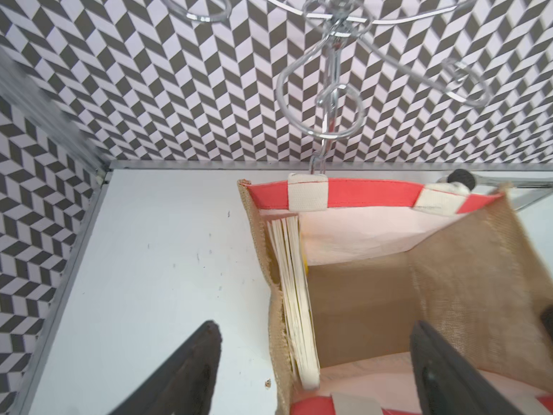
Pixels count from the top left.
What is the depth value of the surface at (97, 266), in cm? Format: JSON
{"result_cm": 47.2}

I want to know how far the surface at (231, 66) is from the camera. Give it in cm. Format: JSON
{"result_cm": 40.7}

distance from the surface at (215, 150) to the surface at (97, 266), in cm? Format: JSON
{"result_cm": 30.9}

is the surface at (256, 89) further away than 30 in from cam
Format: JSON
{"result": false}

